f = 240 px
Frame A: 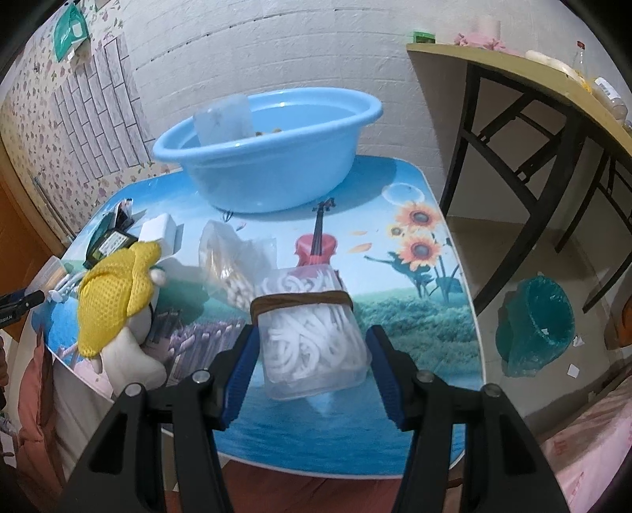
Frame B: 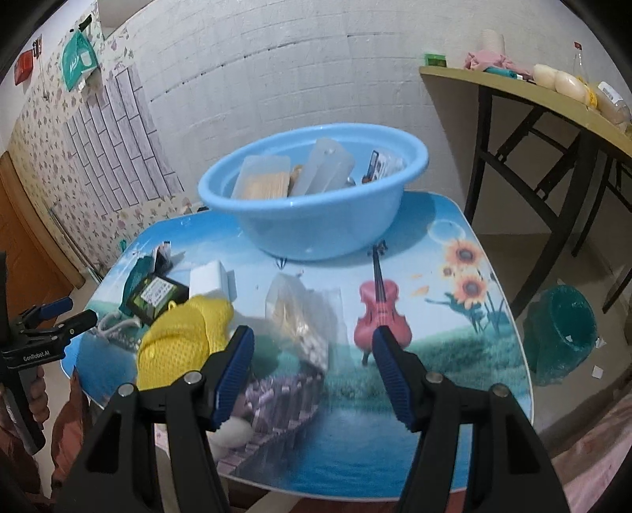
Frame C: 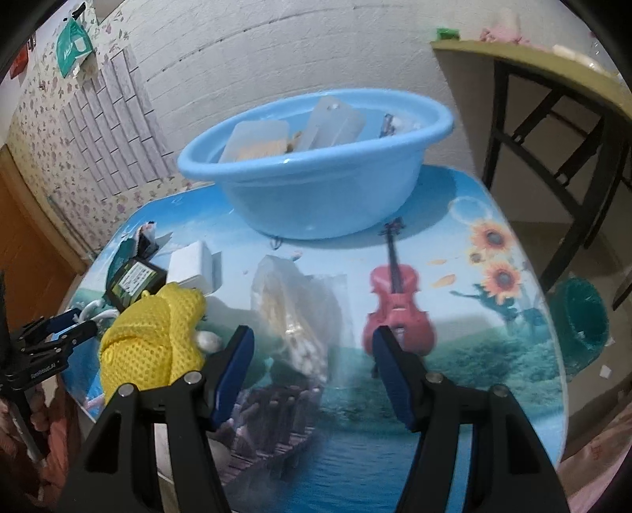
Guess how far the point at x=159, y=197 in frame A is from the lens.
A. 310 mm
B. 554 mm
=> A
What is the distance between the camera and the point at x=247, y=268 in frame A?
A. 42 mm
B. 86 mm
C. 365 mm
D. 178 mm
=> D
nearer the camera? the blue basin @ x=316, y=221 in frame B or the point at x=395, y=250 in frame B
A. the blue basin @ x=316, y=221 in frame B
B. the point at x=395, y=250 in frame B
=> A
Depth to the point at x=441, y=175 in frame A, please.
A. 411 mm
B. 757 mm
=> B
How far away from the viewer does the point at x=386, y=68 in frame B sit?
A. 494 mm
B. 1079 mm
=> A
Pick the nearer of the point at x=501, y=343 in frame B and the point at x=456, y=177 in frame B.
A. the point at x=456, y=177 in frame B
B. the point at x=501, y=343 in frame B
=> B
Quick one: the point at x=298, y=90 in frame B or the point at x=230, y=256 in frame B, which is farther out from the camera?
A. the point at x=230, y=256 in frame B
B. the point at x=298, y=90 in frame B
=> B
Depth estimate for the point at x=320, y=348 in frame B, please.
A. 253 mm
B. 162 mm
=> B
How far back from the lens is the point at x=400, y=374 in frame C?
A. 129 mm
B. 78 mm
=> B
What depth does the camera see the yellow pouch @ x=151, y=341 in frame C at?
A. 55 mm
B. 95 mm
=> B
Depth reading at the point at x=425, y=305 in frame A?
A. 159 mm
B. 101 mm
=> A
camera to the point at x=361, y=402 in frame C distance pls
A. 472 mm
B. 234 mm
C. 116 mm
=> C
